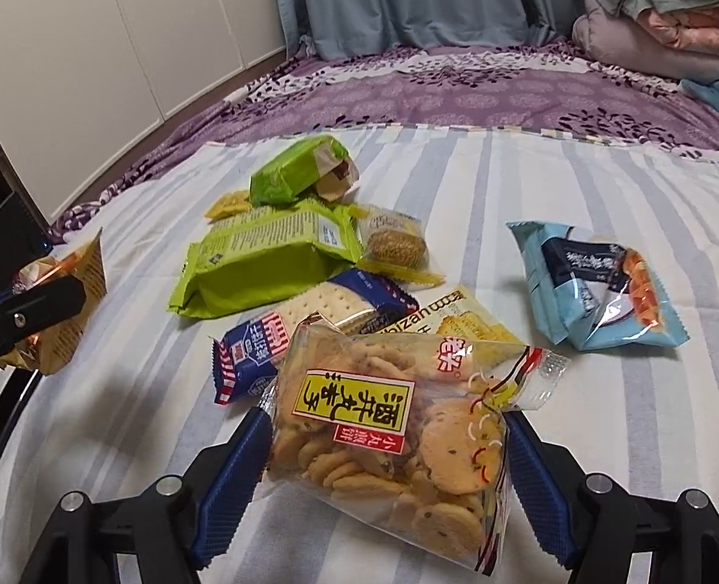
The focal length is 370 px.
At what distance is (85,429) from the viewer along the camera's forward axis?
0.207 meters

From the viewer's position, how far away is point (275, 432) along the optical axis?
11.0cm

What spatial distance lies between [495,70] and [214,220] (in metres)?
0.882

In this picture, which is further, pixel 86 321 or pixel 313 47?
pixel 313 47

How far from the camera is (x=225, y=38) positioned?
96.9 cm

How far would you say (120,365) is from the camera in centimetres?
24.7

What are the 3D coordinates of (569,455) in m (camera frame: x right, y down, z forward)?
(0.053, 0.041, 0.076)

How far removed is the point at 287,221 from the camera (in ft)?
0.813

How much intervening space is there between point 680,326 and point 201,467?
220mm

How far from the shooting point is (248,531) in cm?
14.0

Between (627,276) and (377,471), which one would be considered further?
(627,276)

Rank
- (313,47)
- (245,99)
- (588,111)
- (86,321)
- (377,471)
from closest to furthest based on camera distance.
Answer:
1. (377,471)
2. (86,321)
3. (588,111)
4. (245,99)
5. (313,47)

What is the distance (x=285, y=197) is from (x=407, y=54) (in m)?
1.184

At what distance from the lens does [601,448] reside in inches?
5.04

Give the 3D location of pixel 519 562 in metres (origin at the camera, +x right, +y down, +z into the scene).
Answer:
(0.061, 0.106, 0.106)

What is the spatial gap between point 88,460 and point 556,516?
0.275 m

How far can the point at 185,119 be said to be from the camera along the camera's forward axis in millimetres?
917

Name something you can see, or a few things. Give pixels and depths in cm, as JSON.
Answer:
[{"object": "biscuit bag", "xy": [392, 433], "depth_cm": 10.0}, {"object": "light blue packet", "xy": [595, 290], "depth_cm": 15.0}, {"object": "tan bag", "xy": [88, 292], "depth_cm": 14.6}]
